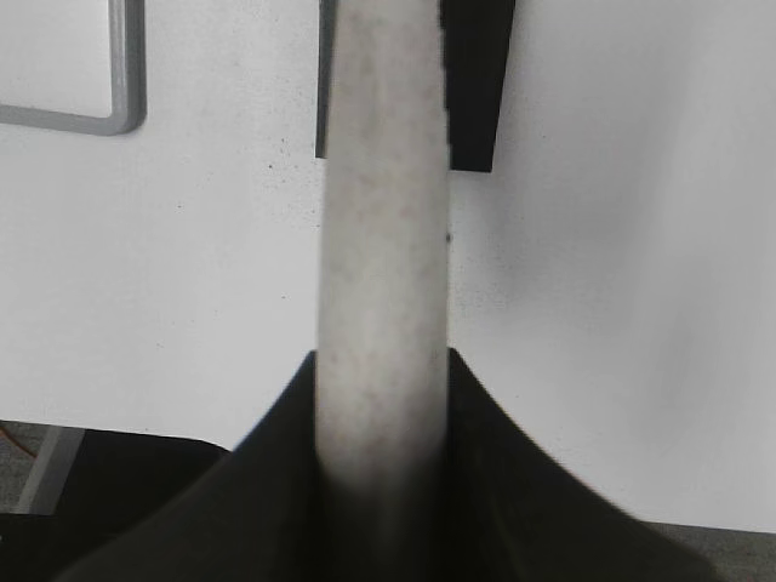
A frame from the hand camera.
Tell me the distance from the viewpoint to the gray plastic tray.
9.8 inches
